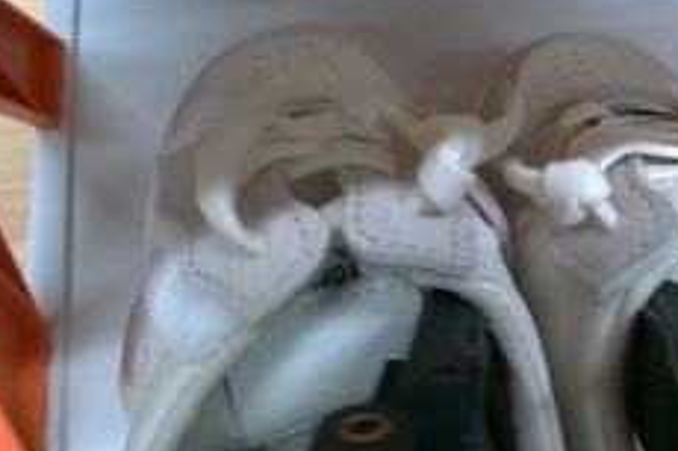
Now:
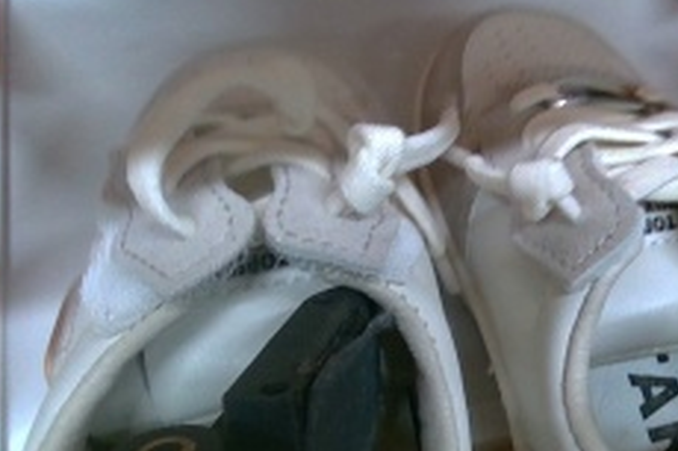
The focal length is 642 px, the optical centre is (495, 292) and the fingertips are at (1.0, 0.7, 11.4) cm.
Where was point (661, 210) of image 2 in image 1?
out of view
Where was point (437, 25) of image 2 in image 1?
[490, 57]
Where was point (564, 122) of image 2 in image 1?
[612, 138]
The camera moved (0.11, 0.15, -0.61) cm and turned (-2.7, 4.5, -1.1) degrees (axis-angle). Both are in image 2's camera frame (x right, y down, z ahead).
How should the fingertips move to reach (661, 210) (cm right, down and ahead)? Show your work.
Match in image 1: out of view, so can't triangulate
Depth by eye ~ 12.6 cm
Right of the camera = (x - centre x) * depth / focal length = (661 - 495) * 12.6 / 642 = 3.3 cm
Down from the camera = (y - centre y) * depth / focal length = (210 - 292) * 12.6 / 642 = -1.6 cm
Offset = (right, down, depth) - fingertips = (3.3, -1.6, 12.6) - (1.0, 0.7, 11.4) = (2.3, -2.3, 1.2) cm
Between the fingers? no
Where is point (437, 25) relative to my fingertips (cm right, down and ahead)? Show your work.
Match in image 1: (490, 57)
Lens distortion: small
With the camera's turn undone = (490, 57) rotated by (2.7, -4.5, 1.1) degrees = (444, 21)
Disparity in x = 444 - 437 = 7 px, too small to triangulate
Depth by eye ~ 21.8 cm
Right of the camera = (x - centre x) * depth / focal length = (437 - 495) * 21.8 / 642 = -2.0 cm
Down from the camera = (y - centre y) * depth / focal length = (25 - 292) * 21.8 / 642 = -9.1 cm
Offset = (right, down, depth) - fingertips = (-2.0, -9.1, 21.8) - (1.0, 0.7, 11.4) = (-3.0, -9.8, 10.4) cm
Between the fingers? no
